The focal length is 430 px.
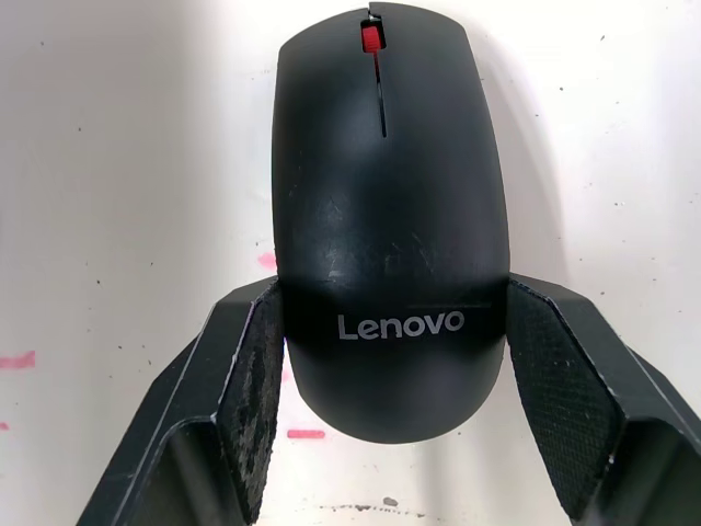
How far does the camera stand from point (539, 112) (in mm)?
124

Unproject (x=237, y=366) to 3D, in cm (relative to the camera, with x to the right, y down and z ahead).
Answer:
(-1.6, 1.5, 6.1)

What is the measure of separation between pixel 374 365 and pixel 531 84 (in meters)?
0.096

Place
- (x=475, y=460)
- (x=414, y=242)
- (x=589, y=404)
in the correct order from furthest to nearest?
(x=475, y=460) → (x=414, y=242) → (x=589, y=404)

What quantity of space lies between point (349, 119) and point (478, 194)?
32mm

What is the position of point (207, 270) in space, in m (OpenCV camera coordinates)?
(-0.043, 0.003, 0.129)

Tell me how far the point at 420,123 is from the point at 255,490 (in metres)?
0.077

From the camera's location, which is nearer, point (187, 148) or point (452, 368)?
point (452, 368)

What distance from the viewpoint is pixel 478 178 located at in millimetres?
93

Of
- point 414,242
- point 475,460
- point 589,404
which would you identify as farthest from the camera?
point 475,460

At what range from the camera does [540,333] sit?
7.5 cm

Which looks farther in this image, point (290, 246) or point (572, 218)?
point (572, 218)

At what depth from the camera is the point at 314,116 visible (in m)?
0.096

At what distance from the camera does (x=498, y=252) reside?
0.300ft

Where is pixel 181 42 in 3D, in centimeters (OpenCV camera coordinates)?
(-5.4, -7.0, 13.6)

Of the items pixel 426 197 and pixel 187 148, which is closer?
pixel 426 197

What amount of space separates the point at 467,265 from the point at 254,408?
0.049m

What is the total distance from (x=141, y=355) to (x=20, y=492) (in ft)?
0.185

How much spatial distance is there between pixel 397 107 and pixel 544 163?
0.056 m

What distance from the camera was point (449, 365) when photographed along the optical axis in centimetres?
8.7

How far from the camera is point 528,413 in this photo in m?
0.082

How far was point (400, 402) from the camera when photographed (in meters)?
0.087

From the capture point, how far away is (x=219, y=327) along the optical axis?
0.219 ft
